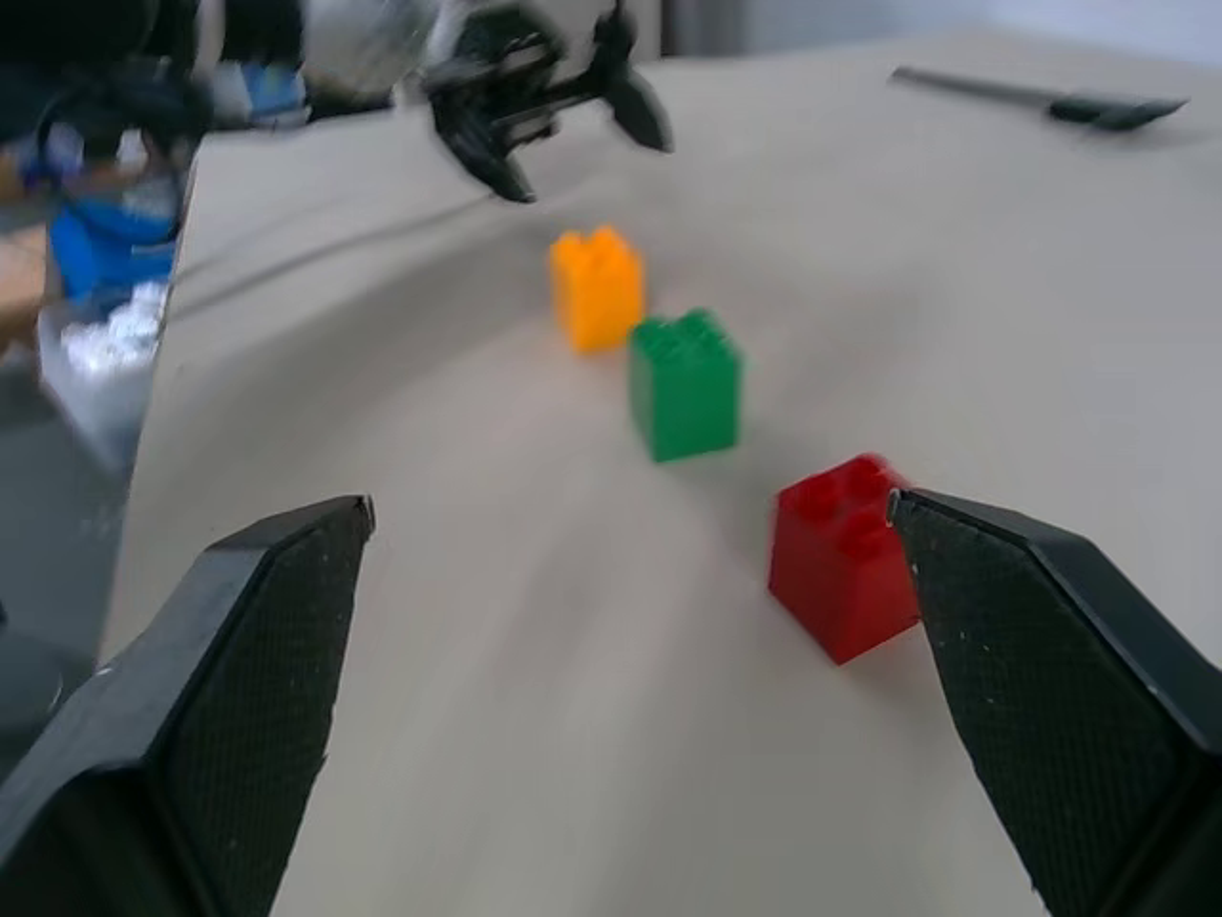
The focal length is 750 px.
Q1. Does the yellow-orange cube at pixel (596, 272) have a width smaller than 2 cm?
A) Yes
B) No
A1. B

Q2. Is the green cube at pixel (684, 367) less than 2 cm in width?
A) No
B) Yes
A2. A

